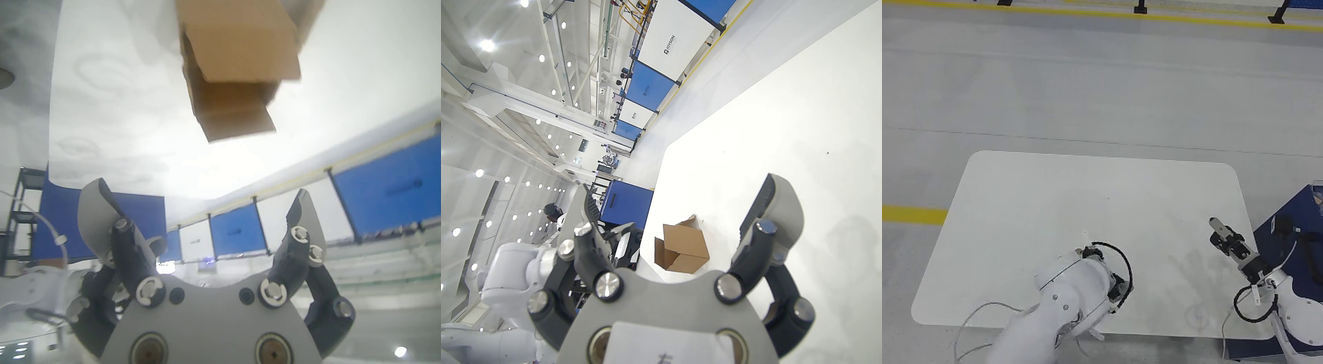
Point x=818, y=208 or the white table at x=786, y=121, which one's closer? point x=818, y=208
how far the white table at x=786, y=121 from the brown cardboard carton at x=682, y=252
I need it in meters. 0.35
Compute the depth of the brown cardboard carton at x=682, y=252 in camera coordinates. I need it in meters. 0.38
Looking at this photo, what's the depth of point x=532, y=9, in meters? 2.97
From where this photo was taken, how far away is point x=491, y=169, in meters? 3.97
